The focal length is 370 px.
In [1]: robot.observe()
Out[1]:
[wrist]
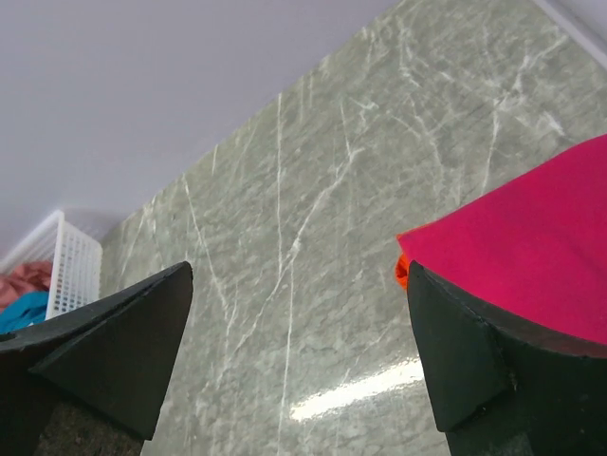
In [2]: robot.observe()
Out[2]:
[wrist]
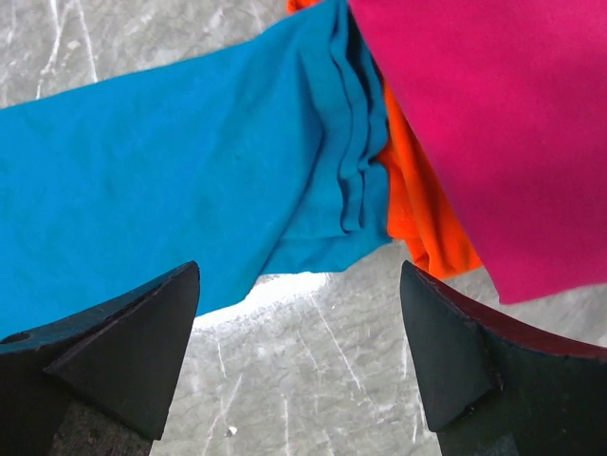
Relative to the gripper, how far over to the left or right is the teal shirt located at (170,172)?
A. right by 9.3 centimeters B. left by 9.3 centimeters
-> B.
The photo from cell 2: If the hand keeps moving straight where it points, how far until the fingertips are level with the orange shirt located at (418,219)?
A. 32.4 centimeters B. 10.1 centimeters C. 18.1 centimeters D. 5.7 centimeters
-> D.
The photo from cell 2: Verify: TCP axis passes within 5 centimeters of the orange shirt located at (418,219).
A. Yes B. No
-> B.
